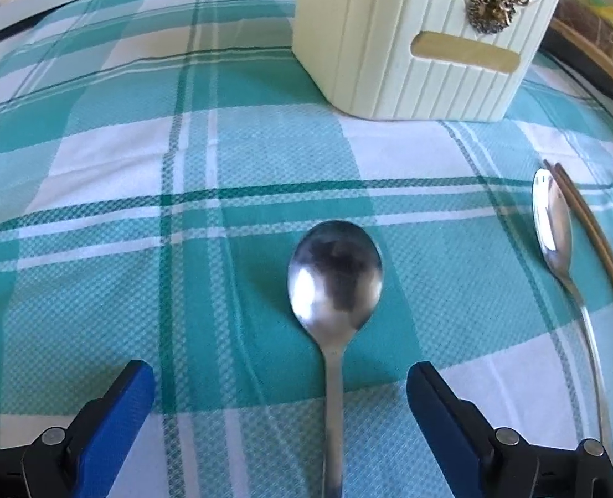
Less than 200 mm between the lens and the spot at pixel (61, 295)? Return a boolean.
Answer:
True
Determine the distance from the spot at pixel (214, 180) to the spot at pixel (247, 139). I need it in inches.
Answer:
Approximately 1.4 in
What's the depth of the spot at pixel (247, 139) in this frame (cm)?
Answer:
Approximately 17.9 cm
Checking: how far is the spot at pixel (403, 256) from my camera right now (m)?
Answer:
Approximately 0.149 m
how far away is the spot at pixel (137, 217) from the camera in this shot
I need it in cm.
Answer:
Approximately 14.3 cm
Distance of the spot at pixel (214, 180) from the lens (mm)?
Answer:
Approximately 160 mm
